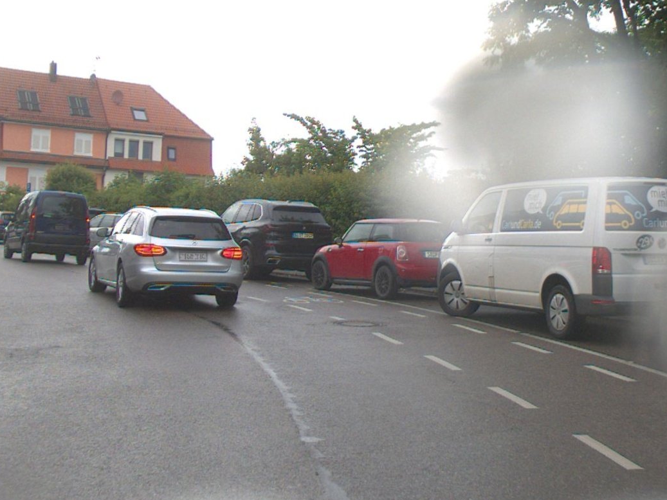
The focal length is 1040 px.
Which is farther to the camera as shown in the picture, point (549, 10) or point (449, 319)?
point (549, 10)

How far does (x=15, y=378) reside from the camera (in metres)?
10.0

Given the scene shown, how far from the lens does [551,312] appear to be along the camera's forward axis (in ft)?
43.3

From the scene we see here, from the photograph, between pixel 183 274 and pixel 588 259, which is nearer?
pixel 588 259

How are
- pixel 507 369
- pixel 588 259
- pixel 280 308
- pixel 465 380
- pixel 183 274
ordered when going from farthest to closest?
pixel 280 308 → pixel 183 274 → pixel 588 259 → pixel 507 369 → pixel 465 380

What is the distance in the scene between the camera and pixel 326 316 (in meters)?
16.1

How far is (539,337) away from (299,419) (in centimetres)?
647

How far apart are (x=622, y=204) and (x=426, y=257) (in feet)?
21.7

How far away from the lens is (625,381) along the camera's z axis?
9948mm

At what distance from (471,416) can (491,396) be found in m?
1.01

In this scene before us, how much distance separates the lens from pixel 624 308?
1224 centimetres

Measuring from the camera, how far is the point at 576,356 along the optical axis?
38.6ft

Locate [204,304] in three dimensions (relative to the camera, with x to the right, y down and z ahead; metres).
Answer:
(-1.83, 0.74, 15.13)

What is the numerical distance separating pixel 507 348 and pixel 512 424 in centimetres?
471

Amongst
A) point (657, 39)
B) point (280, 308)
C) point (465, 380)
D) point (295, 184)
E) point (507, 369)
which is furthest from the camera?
point (295, 184)

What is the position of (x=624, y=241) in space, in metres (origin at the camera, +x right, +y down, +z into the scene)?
(3.51, -0.08, 12.34)

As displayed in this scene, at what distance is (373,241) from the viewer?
19.7 meters

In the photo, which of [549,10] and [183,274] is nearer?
[183,274]

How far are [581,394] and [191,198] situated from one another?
102 feet

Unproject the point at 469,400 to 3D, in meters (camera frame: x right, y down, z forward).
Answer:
(1.16, 1.22, 8.84)

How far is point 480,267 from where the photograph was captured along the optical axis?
1501cm

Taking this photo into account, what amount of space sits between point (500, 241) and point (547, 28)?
7.32 m

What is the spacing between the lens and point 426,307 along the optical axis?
1810 centimetres
